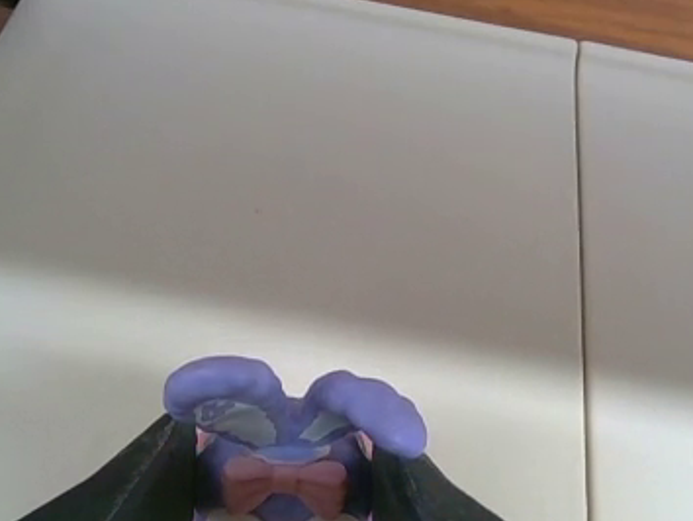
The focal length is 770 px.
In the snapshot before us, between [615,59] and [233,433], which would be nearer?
[233,433]

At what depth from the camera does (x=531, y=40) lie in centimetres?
33.3

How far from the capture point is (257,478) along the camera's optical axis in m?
0.125

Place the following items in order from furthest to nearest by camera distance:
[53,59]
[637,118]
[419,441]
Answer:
[637,118] → [53,59] → [419,441]

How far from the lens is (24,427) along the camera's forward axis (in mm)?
208

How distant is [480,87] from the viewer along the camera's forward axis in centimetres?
31.3

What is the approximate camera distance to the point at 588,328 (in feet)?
0.827

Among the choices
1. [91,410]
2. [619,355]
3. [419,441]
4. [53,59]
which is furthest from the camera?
[53,59]

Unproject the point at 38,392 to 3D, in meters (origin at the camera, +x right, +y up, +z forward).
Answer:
(-0.089, -0.038, 0.214)

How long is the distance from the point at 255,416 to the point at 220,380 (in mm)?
10

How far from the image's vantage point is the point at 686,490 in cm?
22.3

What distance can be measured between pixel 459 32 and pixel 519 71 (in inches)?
1.25

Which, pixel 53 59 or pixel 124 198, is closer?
pixel 124 198

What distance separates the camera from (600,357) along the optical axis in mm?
246

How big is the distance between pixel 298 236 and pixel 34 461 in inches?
4.31

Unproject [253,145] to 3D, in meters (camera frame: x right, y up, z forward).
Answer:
(-0.034, 0.041, 0.280)

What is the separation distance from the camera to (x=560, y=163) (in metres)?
0.294

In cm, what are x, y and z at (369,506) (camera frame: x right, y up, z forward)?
(0.4, -4.3, 13.1)

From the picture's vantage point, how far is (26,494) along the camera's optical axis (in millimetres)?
198

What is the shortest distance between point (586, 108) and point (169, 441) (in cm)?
24.3

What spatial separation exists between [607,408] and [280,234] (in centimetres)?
11.9

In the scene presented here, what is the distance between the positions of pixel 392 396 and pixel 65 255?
0.154 metres

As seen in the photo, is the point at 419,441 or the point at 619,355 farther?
the point at 619,355
